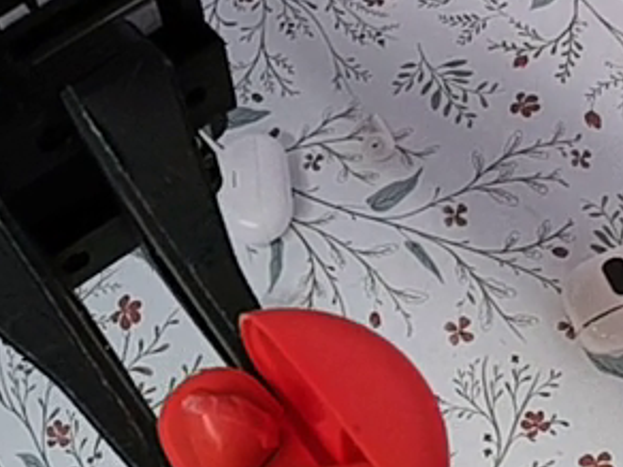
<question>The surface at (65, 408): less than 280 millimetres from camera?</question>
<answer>nope</answer>
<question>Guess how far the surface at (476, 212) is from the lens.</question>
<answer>It's 371 millimetres away.</answer>
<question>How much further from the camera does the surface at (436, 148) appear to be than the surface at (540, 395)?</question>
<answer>My estimate is 74 millimetres.</answer>
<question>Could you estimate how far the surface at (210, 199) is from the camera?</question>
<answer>Maybe 134 millimetres.</answer>
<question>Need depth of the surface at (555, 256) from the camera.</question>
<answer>I'd estimate 349 millimetres.</answer>
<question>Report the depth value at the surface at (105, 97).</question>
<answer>It's 133 millimetres away.</answer>
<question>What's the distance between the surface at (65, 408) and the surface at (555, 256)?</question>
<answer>approx 268 millimetres</answer>
